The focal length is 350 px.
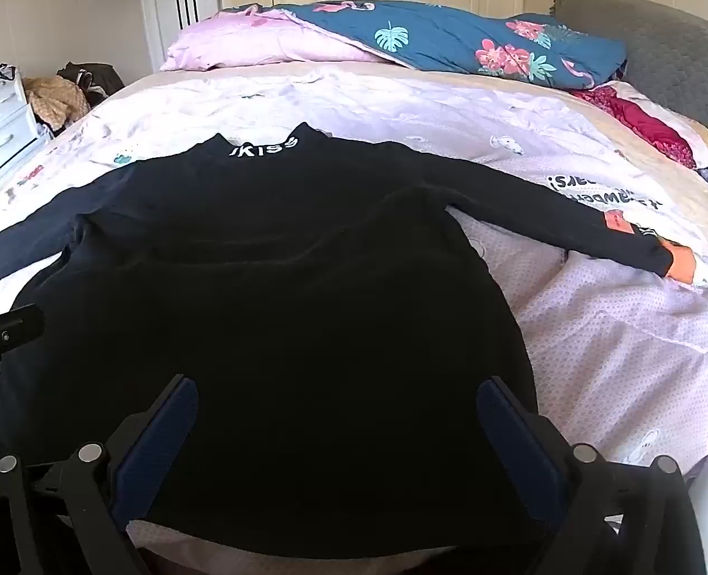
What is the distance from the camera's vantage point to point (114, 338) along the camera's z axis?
0.662 feet

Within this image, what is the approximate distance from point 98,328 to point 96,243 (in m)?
0.120

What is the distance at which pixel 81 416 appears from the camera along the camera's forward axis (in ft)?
0.528

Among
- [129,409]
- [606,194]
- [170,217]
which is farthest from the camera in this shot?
[606,194]

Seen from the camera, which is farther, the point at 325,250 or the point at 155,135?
the point at 155,135

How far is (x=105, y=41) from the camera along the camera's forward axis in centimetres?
170.5

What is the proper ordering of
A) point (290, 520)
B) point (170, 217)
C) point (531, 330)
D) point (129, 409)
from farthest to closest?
point (170, 217) → point (531, 330) → point (129, 409) → point (290, 520)

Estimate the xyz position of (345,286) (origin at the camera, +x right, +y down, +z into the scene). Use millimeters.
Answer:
(-6, -1, 238)

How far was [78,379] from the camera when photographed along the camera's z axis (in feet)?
0.580

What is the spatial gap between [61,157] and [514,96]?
40.59 inches

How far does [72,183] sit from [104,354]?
0.385 metres

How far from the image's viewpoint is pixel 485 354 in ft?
0.620

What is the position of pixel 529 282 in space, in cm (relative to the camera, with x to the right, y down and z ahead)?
(13.6, -0.3, 24.3)

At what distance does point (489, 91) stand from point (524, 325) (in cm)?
69.8

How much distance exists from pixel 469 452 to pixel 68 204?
0.509 metres

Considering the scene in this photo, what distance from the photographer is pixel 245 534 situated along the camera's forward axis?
5.49 inches

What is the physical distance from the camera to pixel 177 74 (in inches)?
40.97

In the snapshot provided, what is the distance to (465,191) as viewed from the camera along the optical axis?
343 mm

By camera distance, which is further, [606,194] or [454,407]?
[606,194]

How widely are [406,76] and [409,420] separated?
94.0 cm

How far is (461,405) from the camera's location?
0.569ft

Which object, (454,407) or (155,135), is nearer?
(454,407)

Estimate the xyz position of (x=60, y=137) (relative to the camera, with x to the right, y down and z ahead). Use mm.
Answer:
(-821, -425, 633)
